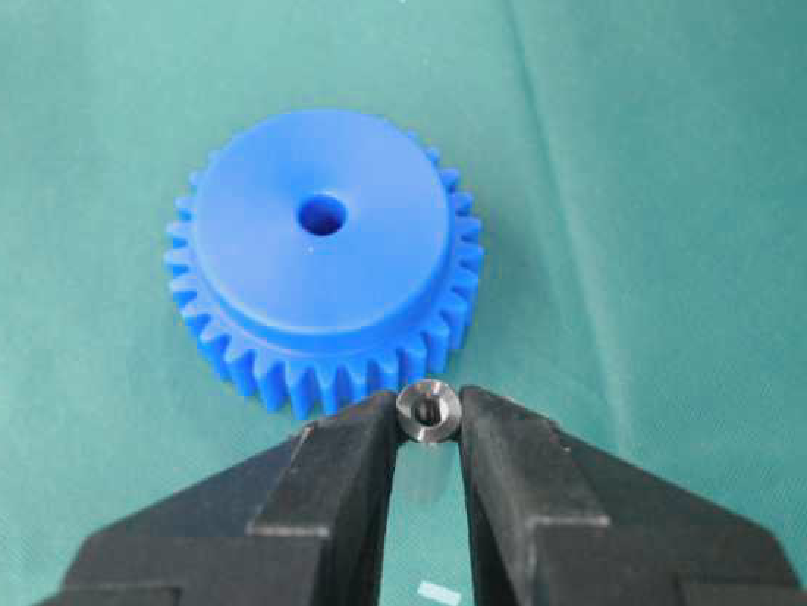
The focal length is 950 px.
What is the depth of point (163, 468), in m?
0.27
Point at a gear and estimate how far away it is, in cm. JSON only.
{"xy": [325, 257], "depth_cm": 25.2}
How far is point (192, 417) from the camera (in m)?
0.28
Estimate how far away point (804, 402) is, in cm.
28.5
